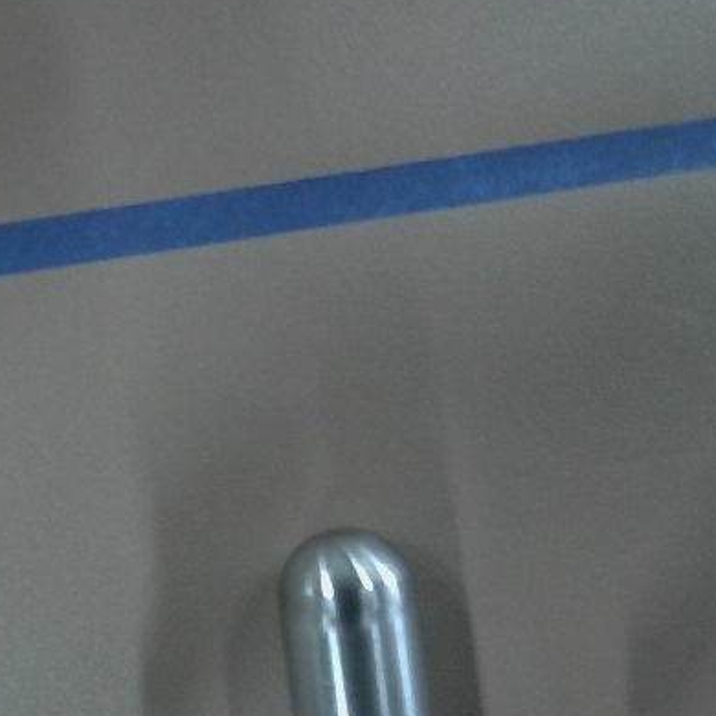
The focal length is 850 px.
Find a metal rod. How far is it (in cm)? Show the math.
Position in the image: (347, 608)
Opposite edges: (290, 675), (419, 658)
Apparent size = √((419 - 290)² + (675 - 658)²) = 130 px
Actual size ≈ 2.3 cm
Distance from the camera = focal length × actual size / apparent size = 850 × 2.3 / 130 = 15.0 cm
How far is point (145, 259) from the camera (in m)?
0.164
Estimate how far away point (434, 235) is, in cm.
16.5
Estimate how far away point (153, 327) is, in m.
0.164
